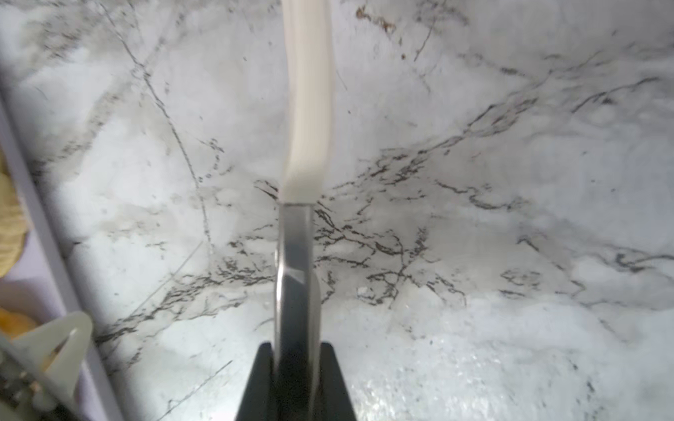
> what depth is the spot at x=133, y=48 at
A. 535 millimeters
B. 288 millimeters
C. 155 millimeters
C
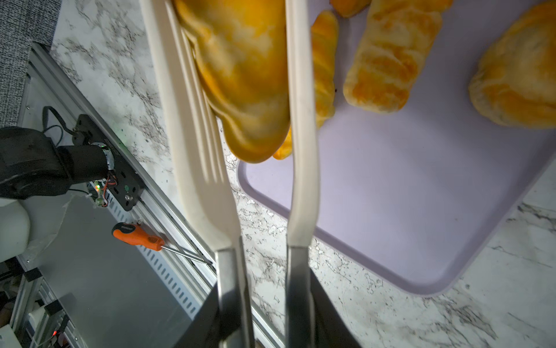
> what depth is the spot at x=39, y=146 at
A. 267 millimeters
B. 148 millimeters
A
